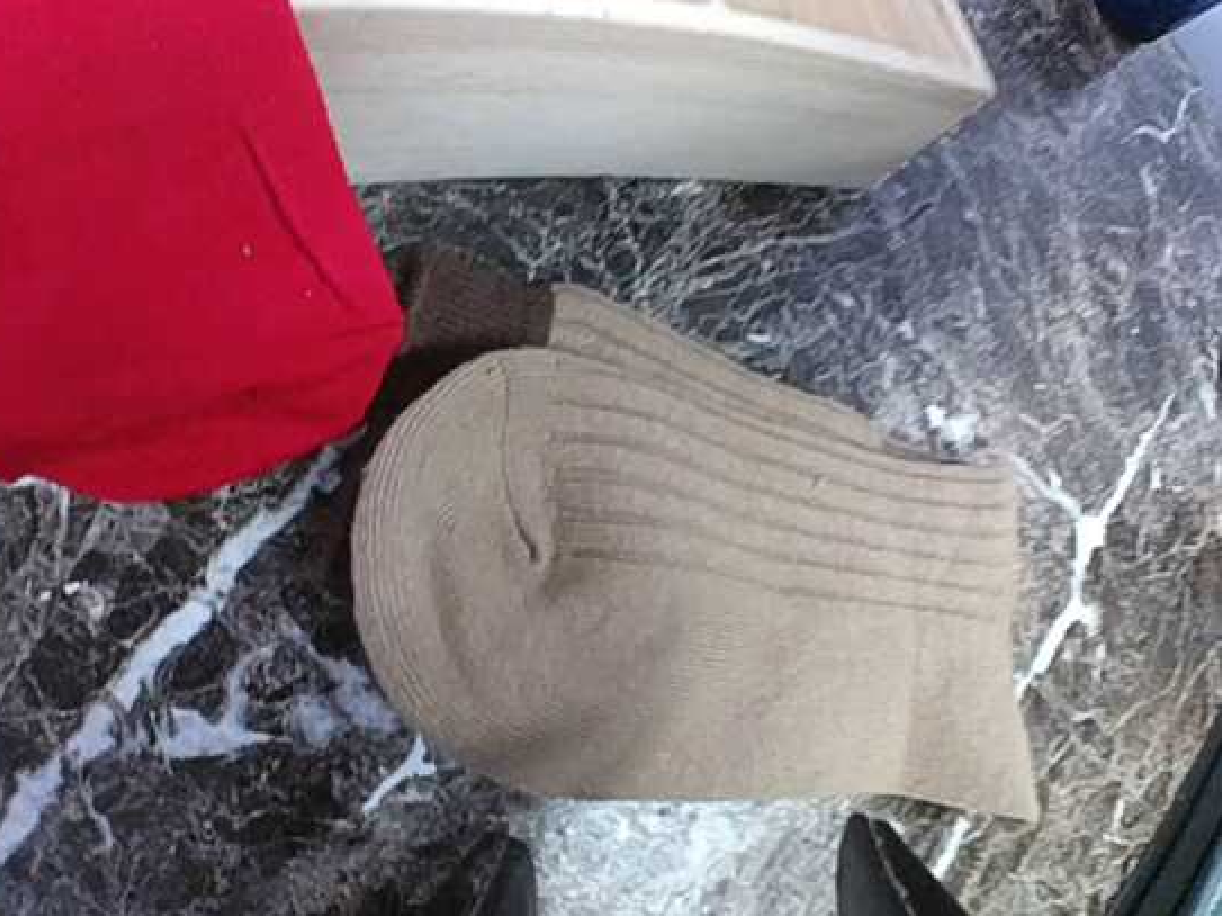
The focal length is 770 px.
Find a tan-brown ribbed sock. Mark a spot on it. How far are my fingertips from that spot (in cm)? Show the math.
Where the fingertips would meet: pixel (685, 855), depth ≈ 9.0 cm
Tan-brown ribbed sock: pixel (651, 575), depth ≈ 13.9 cm
Ahead = object depth - fingertip depth = 13.9 - 9.0 = 4.9 cm
Right of the fingertips ≈ -0.5 cm
Down from the fingertips ≈ -3.0 cm
Total distance = sqrt(ahead^2 + right^2 + down^2) = sqrt(4.9^2 + (-0.5)^2 + (-3.0)^2) = 5.8 cm
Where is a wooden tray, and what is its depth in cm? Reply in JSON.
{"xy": [786, 46], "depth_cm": 13.0}
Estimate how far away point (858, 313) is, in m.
0.195
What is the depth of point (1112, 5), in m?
0.347
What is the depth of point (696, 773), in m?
0.134
